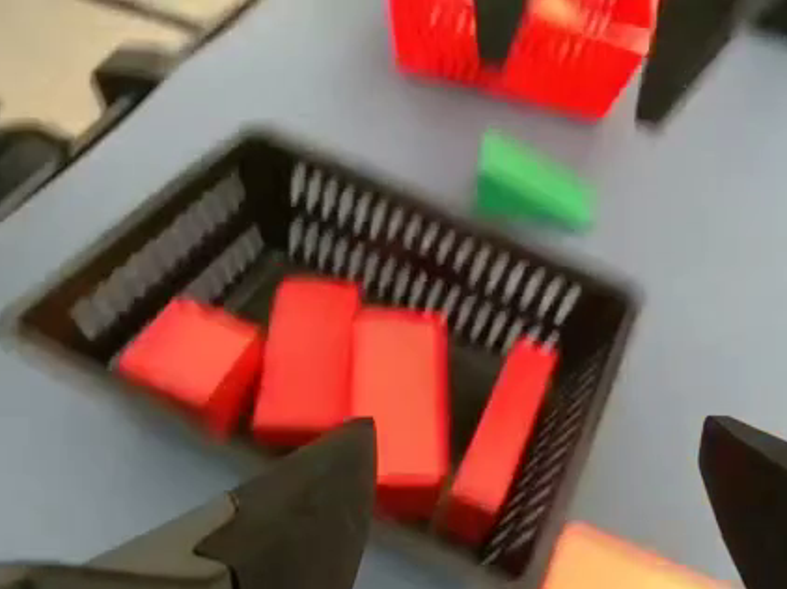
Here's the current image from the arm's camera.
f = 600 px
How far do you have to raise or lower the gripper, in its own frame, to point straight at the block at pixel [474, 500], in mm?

48 mm down

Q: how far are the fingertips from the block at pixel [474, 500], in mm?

69 mm

